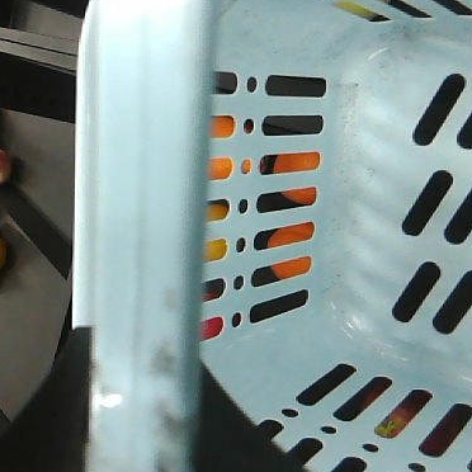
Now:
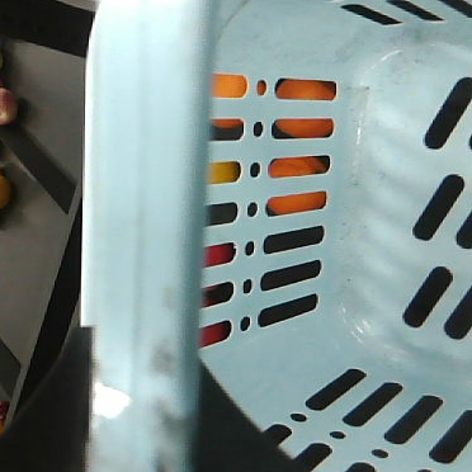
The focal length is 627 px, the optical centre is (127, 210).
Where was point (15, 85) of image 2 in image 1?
[9, 145]
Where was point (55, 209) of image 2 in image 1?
[51, 272]
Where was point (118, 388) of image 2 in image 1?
moved
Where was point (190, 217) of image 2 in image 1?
moved
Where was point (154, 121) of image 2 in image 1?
moved
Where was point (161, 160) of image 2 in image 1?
moved
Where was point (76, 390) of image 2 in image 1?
on the gripper
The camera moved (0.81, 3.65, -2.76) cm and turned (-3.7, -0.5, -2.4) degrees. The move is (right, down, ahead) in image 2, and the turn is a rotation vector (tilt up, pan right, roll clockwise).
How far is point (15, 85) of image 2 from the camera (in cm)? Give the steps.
In image 1: (9, 145)
Lens distortion: small
Without the rotation = (9, 145) rotated by (3.7, 0.5, 2.4) degrees = (17, 99)
Shift in y = 99 - 85 = 14 px
Pixels from centre = 99 - 210 = -111 px
Depth = (focal length × move down - pixels from centre × move ahead) / shift = (627 × 3.65 - (-111) × (-2.76)) / 14 = (2288.55 - 306.36) / 14 = 1982.19 / 14 = 141.6 cm
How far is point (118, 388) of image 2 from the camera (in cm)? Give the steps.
In image 1: it moved, so can't triangulate
Estimated depth ≈ 7.5 cm
